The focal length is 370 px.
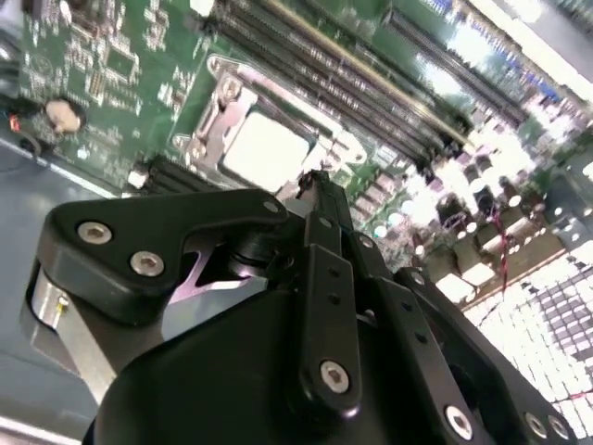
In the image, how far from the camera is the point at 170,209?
0.301ft

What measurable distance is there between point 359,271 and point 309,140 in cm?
11.8

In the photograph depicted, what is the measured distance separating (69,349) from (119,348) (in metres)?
0.017

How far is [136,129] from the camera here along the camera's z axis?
22.7 cm

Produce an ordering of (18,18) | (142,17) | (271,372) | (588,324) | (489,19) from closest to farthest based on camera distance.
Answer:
(271,372) < (489,19) < (142,17) < (18,18) < (588,324)

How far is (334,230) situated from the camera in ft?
0.396

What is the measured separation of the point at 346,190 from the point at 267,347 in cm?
17.5

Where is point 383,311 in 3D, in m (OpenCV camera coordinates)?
(0.022, 0.023, 0.093)

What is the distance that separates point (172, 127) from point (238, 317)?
17.7 centimetres

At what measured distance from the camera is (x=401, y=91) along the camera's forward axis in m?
0.186

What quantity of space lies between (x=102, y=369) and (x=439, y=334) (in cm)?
8.8

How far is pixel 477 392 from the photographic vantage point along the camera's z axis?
0.093m

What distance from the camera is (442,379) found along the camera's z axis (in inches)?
2.94

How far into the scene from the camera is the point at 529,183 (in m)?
0.219

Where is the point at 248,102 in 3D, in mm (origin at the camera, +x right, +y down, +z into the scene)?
(-25, -64, 200)

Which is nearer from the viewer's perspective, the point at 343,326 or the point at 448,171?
the point at 343,326

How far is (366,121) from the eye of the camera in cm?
20.3

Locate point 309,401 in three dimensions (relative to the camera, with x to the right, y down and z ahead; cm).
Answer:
(0.2, 3.0, 5.9)

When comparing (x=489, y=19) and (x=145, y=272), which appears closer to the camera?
(x=145, y=272)

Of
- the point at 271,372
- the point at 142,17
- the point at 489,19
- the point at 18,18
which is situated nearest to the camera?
the point at 271,372

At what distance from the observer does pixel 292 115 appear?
0.205 meters

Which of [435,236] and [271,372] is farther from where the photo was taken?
[435,236]

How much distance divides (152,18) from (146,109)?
5.2cm
